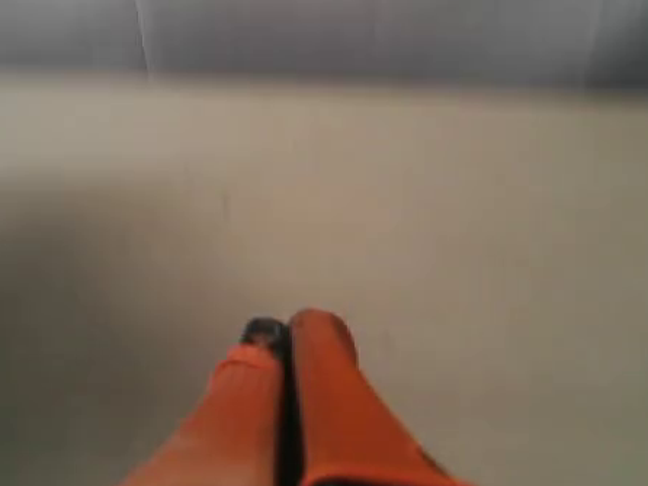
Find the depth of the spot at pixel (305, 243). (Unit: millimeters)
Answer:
roughly 556 mm
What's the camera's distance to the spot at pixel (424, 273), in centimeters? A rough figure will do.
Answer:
roughly 54 cm
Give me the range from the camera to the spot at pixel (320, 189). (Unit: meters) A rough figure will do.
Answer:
roughly 0.60 m
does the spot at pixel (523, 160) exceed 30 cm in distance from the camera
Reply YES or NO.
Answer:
YES
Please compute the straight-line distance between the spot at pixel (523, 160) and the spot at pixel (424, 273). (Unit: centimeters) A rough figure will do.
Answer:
roughly 18 cm
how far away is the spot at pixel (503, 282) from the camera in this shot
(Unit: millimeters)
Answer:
roughly 538 mm
